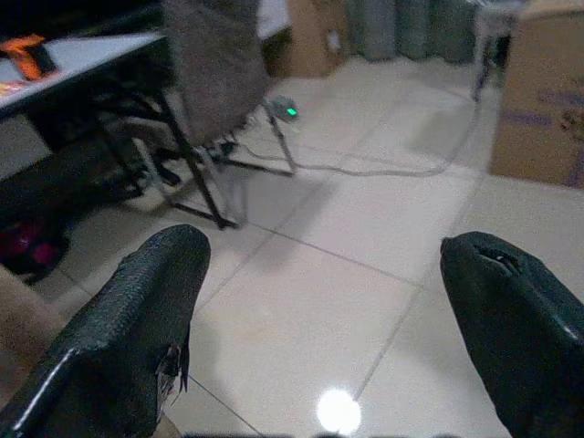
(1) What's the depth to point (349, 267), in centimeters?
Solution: 112.9 centimeters.
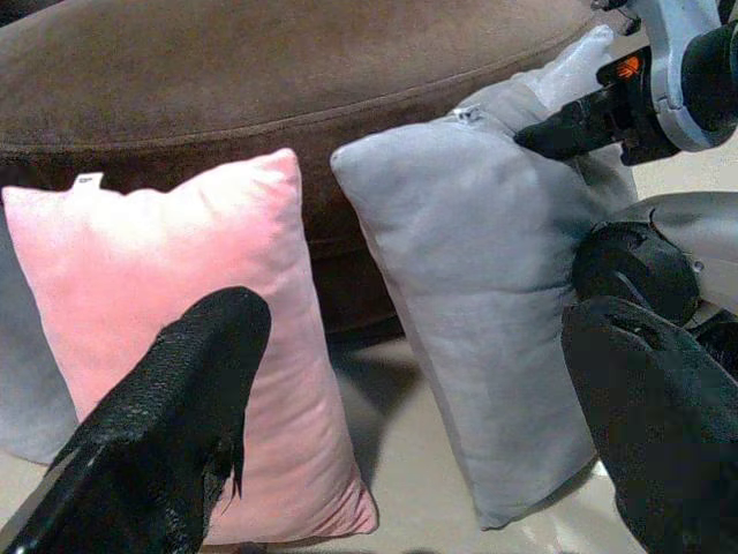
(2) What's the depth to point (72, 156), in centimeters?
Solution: 38.5 centimeters.
